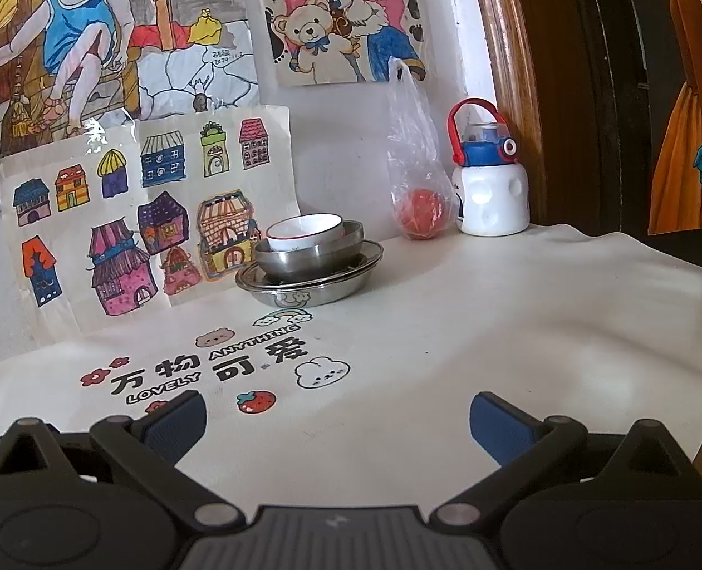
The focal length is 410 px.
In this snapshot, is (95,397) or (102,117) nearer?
(95,397)

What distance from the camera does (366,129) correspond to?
0.570m

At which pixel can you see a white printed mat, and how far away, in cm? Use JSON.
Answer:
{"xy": [445, 354], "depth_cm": 30.2}

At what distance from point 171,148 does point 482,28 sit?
0.523 metres

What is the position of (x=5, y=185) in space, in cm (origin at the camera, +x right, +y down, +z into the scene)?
(-39.7, -11.9, 34.0)

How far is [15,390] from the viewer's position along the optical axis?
1.022 feet

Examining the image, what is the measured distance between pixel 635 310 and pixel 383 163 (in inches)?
16.21

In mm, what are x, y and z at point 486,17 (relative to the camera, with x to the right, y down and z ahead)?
(223, -434, 540)

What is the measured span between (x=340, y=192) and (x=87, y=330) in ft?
1.275

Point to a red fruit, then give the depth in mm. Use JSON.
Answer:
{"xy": [423, 215], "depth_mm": 554}

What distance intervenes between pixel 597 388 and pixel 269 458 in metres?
0.209

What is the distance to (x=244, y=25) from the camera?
1.451 feet

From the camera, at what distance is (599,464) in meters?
0.073

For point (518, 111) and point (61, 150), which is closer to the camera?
point (61, 150)

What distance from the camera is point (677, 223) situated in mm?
725

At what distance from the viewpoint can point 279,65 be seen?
1.572 feet

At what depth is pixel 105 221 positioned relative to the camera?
41.9 cm

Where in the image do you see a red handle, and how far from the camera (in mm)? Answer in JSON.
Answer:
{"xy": [452, 133], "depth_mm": 534}

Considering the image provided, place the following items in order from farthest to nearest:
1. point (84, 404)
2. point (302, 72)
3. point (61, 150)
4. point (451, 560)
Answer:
point (302, 72) → point (61, 150) → point (84, 404) → point (451, 560)

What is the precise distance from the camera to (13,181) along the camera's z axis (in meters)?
0.345
